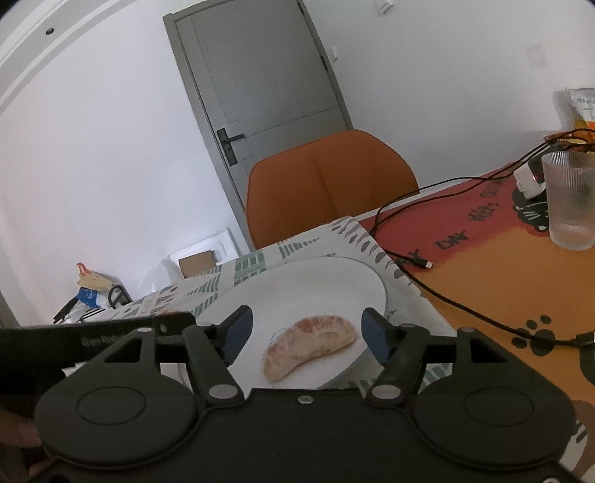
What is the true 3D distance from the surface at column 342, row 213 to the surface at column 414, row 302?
Just about 22 in.
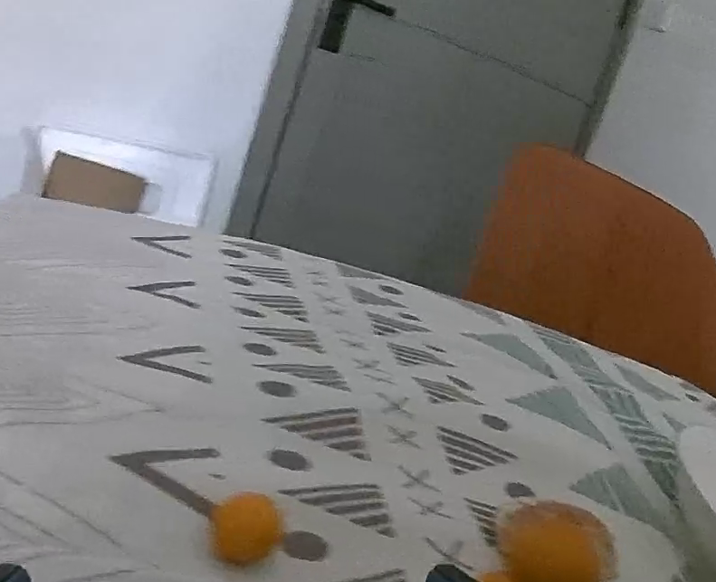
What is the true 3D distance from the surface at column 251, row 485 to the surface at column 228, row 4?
Just about 61 in.
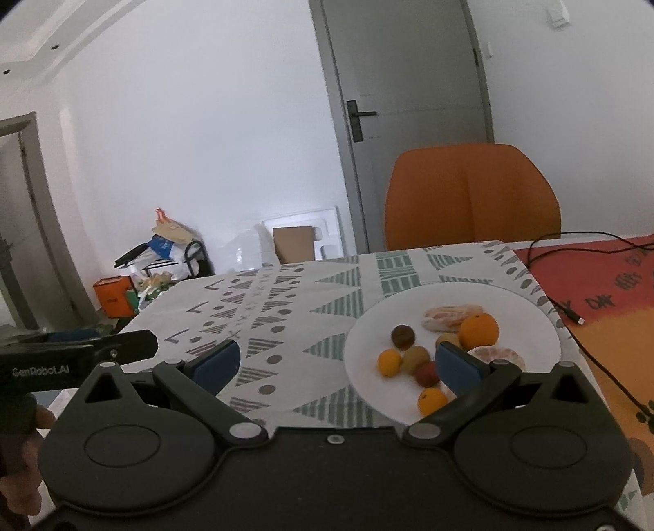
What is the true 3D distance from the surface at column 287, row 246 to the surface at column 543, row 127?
Just about 59 in.
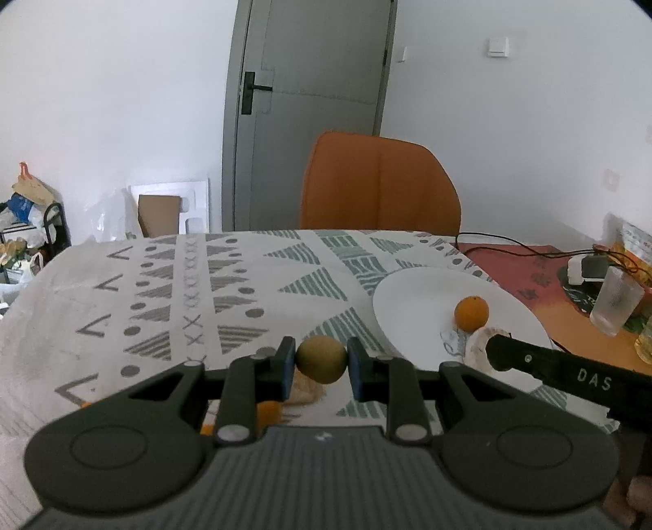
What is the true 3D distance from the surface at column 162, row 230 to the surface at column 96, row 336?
Just about 57 in.
